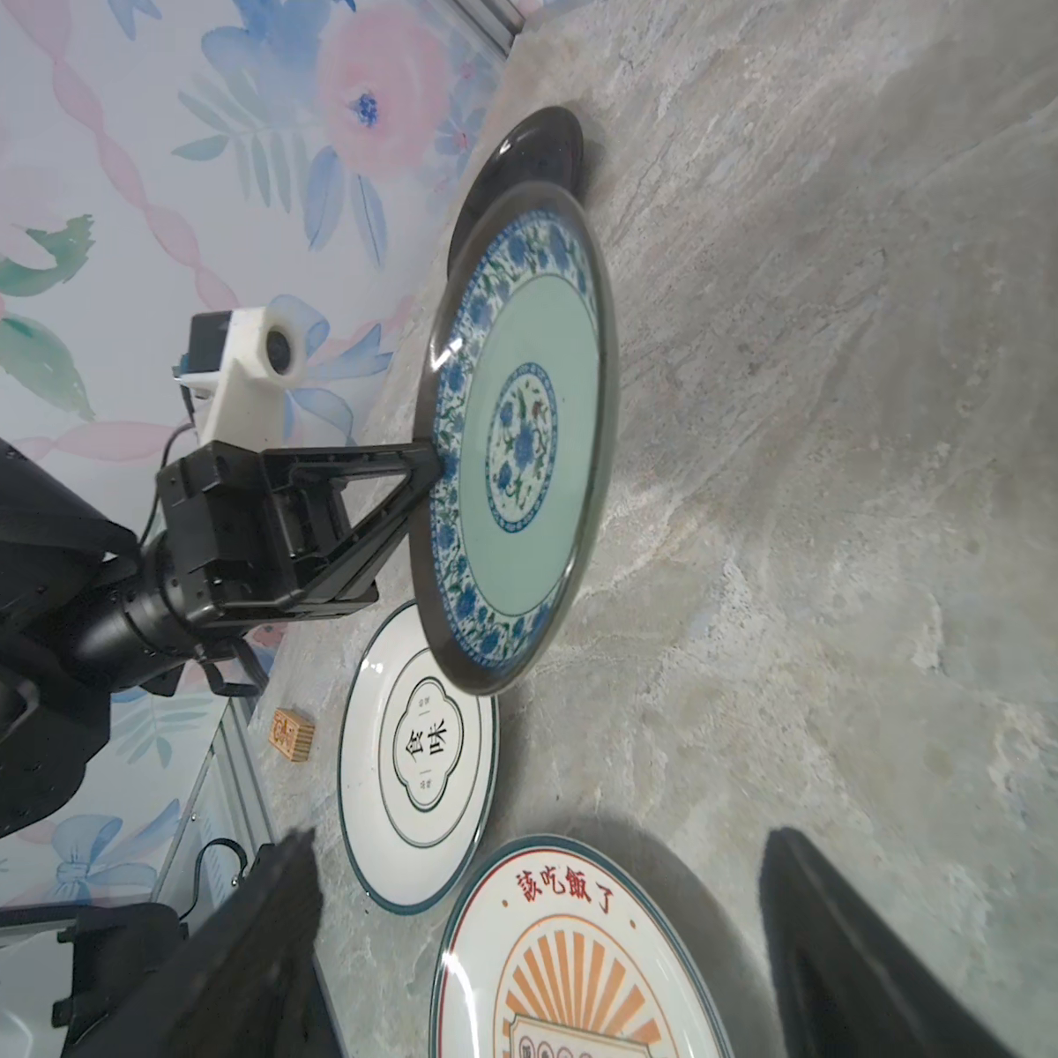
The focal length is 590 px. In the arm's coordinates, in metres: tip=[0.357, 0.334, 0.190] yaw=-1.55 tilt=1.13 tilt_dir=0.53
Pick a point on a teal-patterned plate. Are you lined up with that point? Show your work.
Teal-patterned plate: at (520, 372)
Spot straight below the gripper: (875, 841)
Error right in the picture ≈ -0.036 m
Error up in the picture ≈ 0.134 m
Picture right, in the arm's axes = (cos(yaw), sin(yaw)) = (cos(-1.55), sin(-1.55)) = (0.021, -1.000)
Picture up, in the arm's axes = (-sin(yaw), cos(yaw)) = (1.000, 0.021)
Move = error right · picture right + error up · picture up = -0.036 · (0.021, -1.000) + 0.134 · (1.000, 0.021) = (0.133, 0.039) m
Goal = tip + move = (0.357, 0.334) + (0.133, 0.039) = (0.490, 0.373) m
Distance to move = √(0.133² + 0.039²) = 0.139 m
Lined up (within 0.02 m)? 0.139 ≥ 0.02, so no
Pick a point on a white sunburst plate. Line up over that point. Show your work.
White sunburst plate: at (567, 972)
Spot straight below the gripper: (875, 841)
Error right in the picture ≈ -0.143 m
Error up in the picture ≈ -0.051 m
Picture right, in the arm's axes = (cos(yaw), sin(yaw)) = (cos(-1.55), sin(-1.55)) = (0.021, -1.000)
Picture up, in the arm's axes = (-sin(yaw), cos(yaw)) = (1.000, 0.021)
Move = error right · picture right + error up · picture up = -0.143 · (0.021, -1.000) + (-0.051) · (1.000, 0.021) = (-0.054, 0.142) m
Goal = tip + move = (0.357, 0.334) + (-0.054, 0.142) = (0.303, 0.476) m
Distance to move = √((-0.054)² + 0.142²) = 0.152 m
Lined up to begin with (within 0.02 m)? 0.152 ≥ 0.02, so no
